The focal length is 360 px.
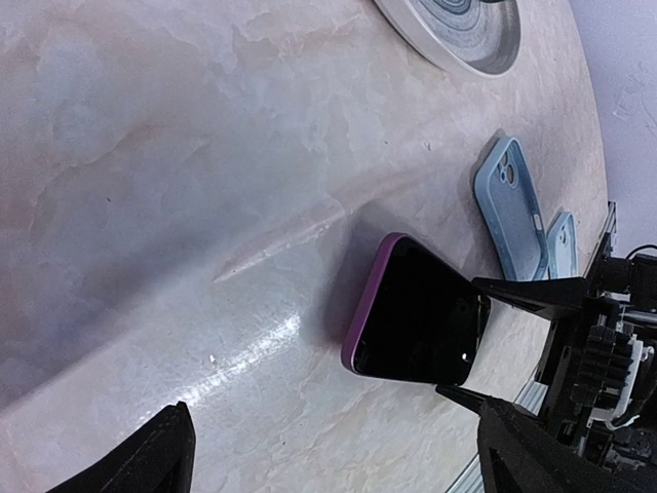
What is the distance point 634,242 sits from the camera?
2.077 ft

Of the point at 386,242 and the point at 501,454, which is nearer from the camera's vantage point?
the point at 501,454

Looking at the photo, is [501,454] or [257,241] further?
[257,241]

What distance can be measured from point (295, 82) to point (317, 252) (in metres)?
0.078

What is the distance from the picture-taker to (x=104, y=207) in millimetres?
111

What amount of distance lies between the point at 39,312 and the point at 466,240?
0.808 feet

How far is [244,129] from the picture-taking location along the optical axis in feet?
0.460

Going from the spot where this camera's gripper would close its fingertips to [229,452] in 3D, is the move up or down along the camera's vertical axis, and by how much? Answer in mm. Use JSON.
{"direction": "down", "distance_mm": 46}

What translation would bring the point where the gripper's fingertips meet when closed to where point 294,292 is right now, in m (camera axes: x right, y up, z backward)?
(-0.017, 0.031, -0.067)

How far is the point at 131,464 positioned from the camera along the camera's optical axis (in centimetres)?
6.2

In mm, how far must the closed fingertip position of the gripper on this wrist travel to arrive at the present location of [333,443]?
109

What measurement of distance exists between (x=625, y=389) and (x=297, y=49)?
219mm

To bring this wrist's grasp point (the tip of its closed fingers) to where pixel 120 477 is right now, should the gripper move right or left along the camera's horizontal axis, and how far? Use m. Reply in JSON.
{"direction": "left", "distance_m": 0.045}

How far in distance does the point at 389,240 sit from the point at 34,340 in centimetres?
16.0

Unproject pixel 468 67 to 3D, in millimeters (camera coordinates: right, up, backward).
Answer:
(82, 106, -185)

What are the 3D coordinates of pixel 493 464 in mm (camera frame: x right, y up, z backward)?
(46, -60, -81)

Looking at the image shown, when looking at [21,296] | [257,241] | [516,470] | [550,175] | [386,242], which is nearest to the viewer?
[516,470]

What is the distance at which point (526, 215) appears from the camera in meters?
0.293

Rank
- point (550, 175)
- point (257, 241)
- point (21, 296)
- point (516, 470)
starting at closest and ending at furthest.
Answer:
point (516, 470) → point (21, 296) → point (257, 241) → point (550, 175)

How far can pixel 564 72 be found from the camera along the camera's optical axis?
0.379 m

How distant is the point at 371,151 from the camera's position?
0.181 meters

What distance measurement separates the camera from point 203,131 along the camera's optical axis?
13.0cm

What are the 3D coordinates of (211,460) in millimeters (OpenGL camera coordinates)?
(-54, -99, -142)

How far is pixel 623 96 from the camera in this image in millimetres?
489

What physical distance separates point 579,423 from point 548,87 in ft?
1.152

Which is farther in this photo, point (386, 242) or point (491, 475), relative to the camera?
point (386, 242)
